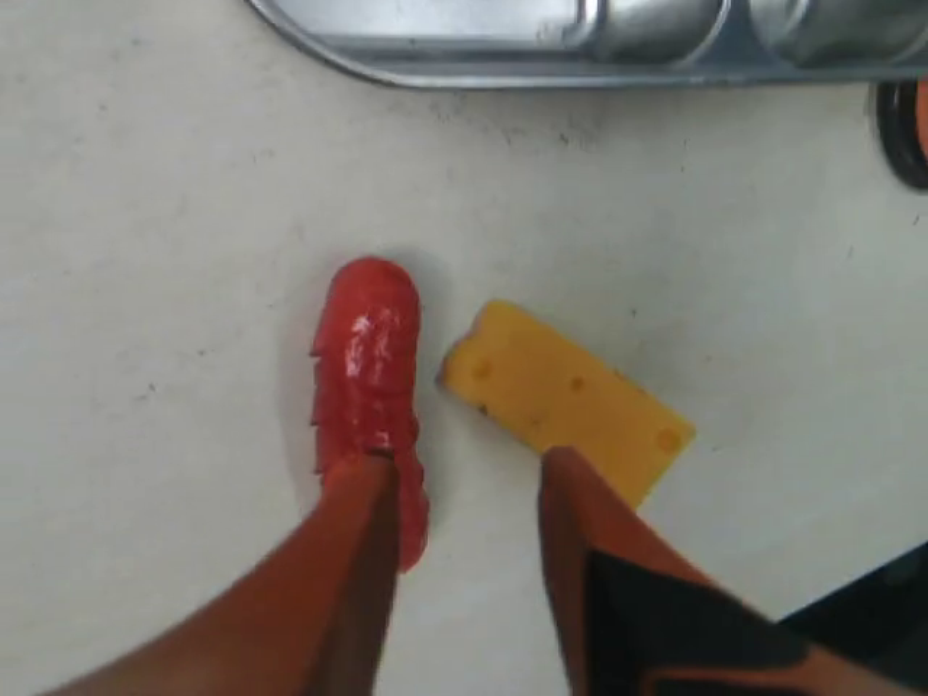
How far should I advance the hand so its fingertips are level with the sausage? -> 7cm
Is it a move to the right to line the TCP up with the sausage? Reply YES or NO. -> NO
